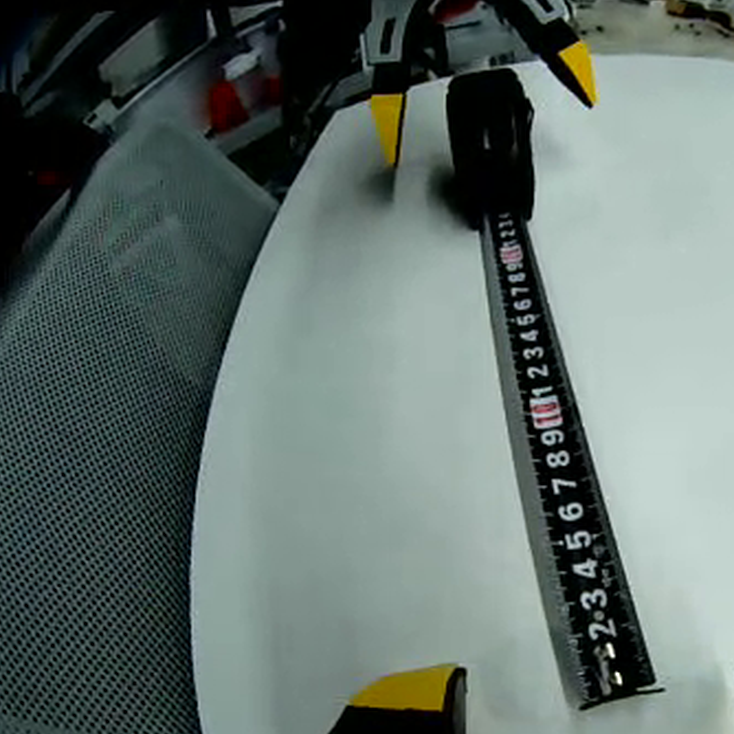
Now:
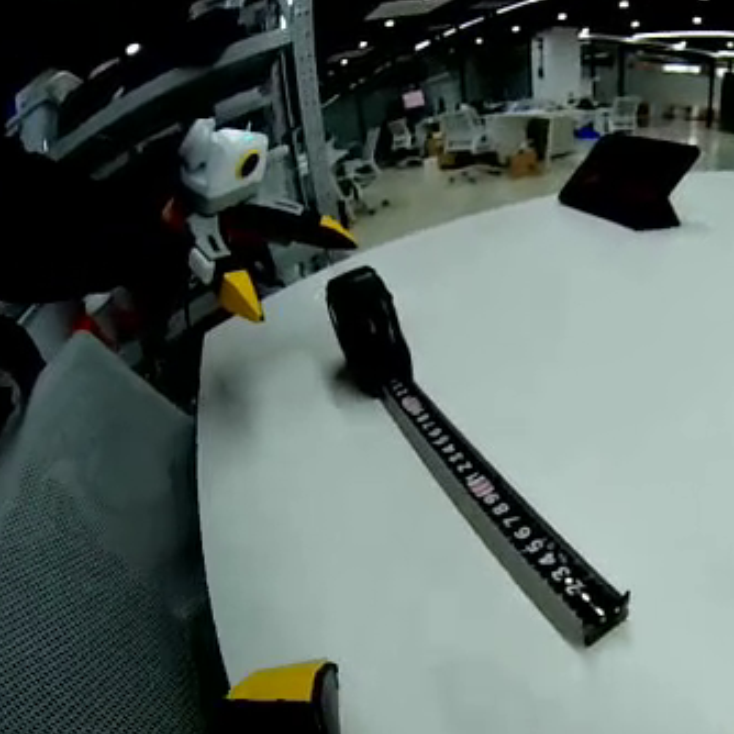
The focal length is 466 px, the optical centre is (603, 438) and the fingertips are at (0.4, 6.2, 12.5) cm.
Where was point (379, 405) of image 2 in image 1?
[475, 241]
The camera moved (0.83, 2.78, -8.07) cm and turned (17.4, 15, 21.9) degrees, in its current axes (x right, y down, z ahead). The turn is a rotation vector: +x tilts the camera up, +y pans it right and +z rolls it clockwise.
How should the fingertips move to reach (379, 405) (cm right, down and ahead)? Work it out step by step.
Match in image 1: (475, 241)
Lens distortion: too large to triangulate
Depth: about 30.5 cm
Right of the camera: about -16.0 cm
Down from the camera: about -2.4 cm
Offset = (right, down, depth) - fingertips = (-16.0, -2.4, 30.5) - (0.4, 6.2, 12.5) = (-16.4, -8.6, 18.0) cm
If I closed now, would that point be between the fingertips? no
